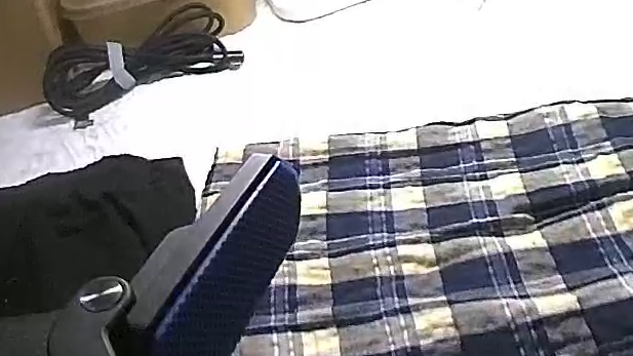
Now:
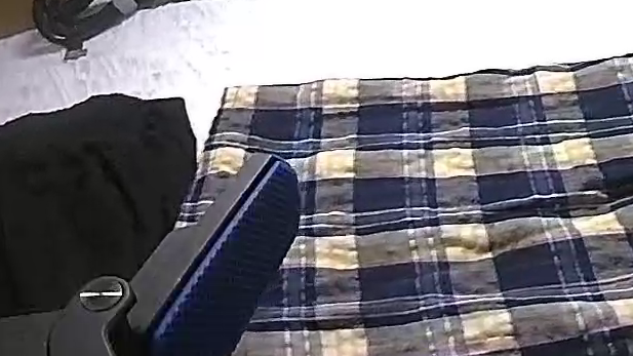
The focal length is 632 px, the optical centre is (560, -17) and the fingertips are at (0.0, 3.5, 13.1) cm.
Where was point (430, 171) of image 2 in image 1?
[388, 205]
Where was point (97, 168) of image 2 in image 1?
[114, 212]
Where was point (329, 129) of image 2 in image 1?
[305, 176]
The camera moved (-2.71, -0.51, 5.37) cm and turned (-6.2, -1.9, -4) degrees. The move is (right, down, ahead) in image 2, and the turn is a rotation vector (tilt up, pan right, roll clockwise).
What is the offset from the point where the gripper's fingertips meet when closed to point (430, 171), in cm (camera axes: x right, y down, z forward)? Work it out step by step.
In image 1: (388, 205)
Lens distortion: too large to triangulate
Estimated depth ≈ 24.1 cm
Right of the camera ≈ -5.2 cm
Down from the camera ≈ 7.6 cm
Offset = (right, down, depth) - fingertips = (-5.2, 7.6, 24.1) - (0.0, 3.5, 13.1) = (-5.2, 4.1, 11.0) cm
Between the fingers? no
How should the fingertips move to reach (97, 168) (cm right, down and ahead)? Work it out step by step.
In image 1: (114, 212)
Lens distortion: too large to triangulate
Estimated depth ≈ 20.1 cm
Right of the camera ≈ -19.1 cm
Down from the camera ≈ 7.7 cm
Offset = (right, down, depth) - fingertips = (-19.1, 7.7, 20.1) - (0.0, 3.5, 13.1) = (-19.1, 4.2, 7.0) cm
Between the fingers? no
